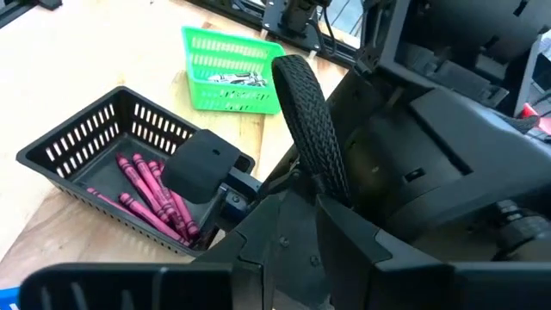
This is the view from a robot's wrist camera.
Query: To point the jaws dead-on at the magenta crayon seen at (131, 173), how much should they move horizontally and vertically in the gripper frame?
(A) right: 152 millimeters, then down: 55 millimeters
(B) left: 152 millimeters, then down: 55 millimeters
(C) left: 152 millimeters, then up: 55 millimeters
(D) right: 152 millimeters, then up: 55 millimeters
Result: B
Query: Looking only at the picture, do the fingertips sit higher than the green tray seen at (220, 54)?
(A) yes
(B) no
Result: B
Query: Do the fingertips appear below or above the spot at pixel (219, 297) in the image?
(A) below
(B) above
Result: B
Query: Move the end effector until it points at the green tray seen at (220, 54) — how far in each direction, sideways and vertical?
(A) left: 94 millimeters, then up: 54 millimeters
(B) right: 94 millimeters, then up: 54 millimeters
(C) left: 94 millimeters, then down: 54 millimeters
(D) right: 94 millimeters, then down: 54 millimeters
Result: A
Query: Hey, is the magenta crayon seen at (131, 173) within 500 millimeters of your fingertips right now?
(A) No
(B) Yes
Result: B
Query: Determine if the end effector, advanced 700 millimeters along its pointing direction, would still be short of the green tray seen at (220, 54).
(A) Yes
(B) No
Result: B
